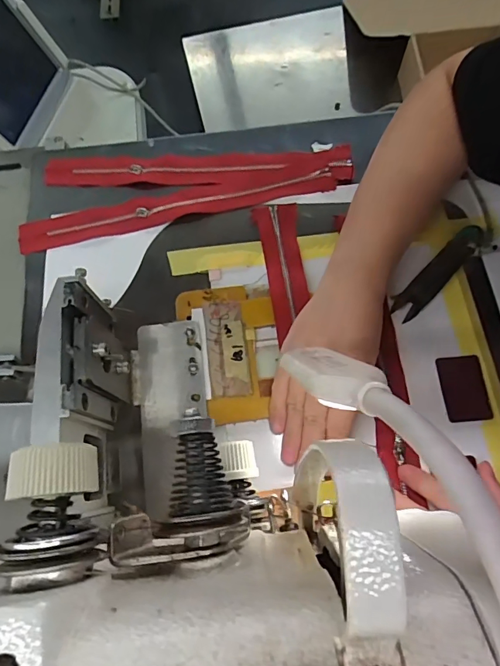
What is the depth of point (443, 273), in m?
0.359
